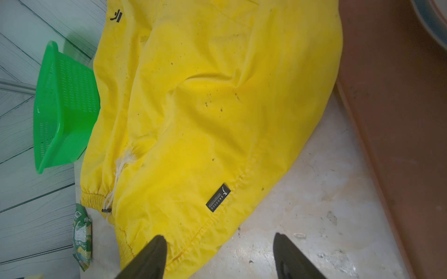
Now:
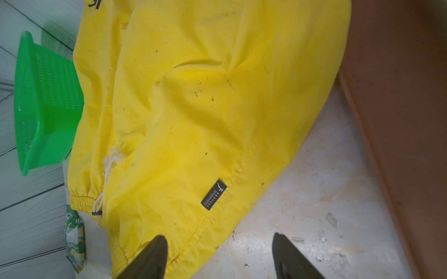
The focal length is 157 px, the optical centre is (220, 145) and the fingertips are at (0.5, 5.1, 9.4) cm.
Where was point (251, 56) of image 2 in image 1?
[257, 74]
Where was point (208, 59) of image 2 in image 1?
[218, 73]
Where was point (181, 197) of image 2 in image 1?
[188, 198]
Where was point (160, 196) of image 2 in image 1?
[168, 197]
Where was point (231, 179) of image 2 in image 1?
[235, 184]
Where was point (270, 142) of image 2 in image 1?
[271, 151]
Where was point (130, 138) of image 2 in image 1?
[143, 141]
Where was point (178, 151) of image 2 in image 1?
[187, 155]
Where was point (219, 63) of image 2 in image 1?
[229, 78]
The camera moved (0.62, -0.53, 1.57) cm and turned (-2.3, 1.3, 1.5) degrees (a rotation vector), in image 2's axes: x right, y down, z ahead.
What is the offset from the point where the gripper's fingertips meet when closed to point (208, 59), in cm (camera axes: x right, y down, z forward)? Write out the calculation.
Same point in image 1: (218, 73)
Lens distortion: small
With the camera's turn undone = (218, 73) rotated by (2.3, -1.3, -1.5) degrees = (212, 65)
Disparity in y = 65 - 59 = 6 px, too small to triangulate
Depth by eye ≈ 17.6 cm
Right of the camera ≈ -1.4 cm
Down from the camera ≈ -9.0 cm
From the fingertips = (right, down, depth) - fingertips = (-1.4, -9.0, 17.6) - (0.5, 5.1, 9.4) = (-1.9, -14.1, 8.2) cm
Between the fingers? no
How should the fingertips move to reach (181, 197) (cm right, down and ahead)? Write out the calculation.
Same point in image 1: (188, 198)
Lens distortion: small
With the camera's turn undone = (188, 198) rotated by (2.3, -1.3, -1.5) degrees = (186, 192)
Disparity in x = 186 - 181 = 5 px, too small to triangulate
Depth by eye ≈ 20.9 cm
Right of the camera ≈ -5.2 cm
Down from the camera ≈ 6.5 cm
From the fingertips = (right, down, depth) - fingertips = (-5.2, 6.5, 20.9) - (0.5, 5.1, 9.4) = (-5.7, 1.4, 11.5) cm
Between the fingers? no
